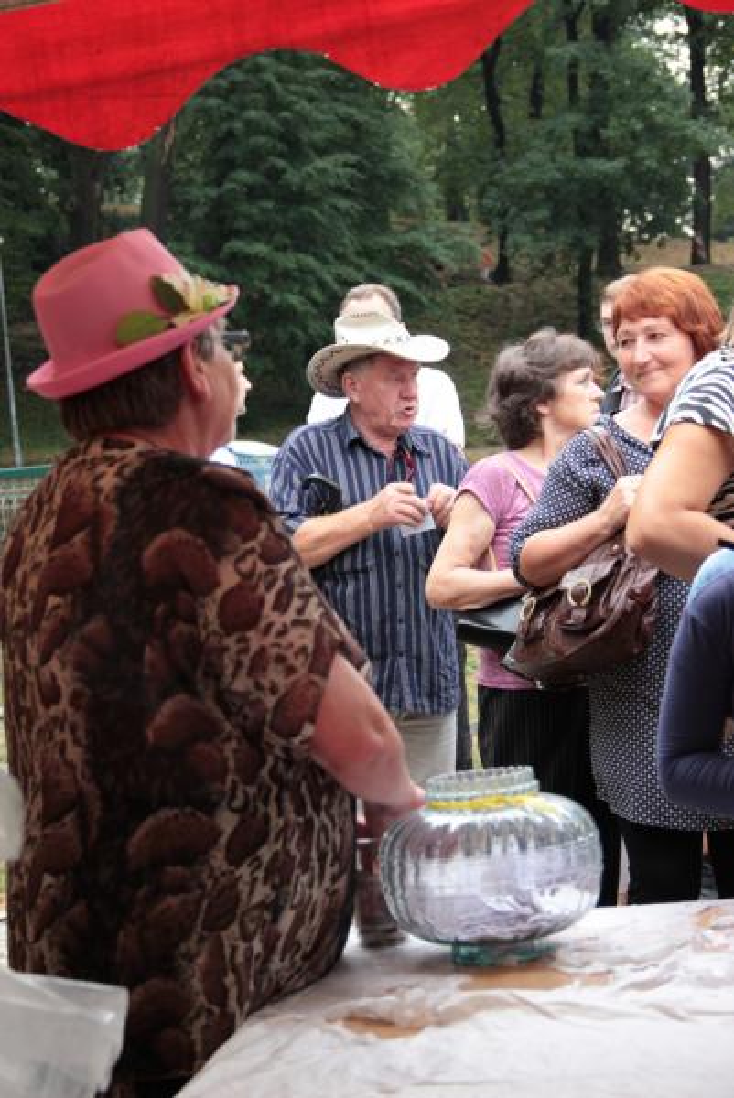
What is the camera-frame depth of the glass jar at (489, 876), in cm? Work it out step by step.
Edges: (377, 864), (601, 864)
Real span across the view ~ 28.2 cm
Apparent span = 601 - 377 = 224 px
Focal length ~ 1560 px
Depth = focal length * real span / apparent span = 1560 * 28.2 / 224 = 196.4 cm
